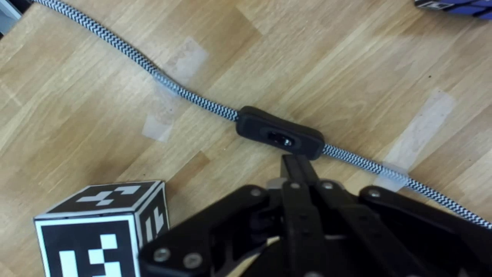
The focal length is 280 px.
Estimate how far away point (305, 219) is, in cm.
9.5
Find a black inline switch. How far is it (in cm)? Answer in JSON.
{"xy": [263, 128], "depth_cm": 17.8}
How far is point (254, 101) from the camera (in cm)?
19.1
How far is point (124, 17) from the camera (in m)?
0.18
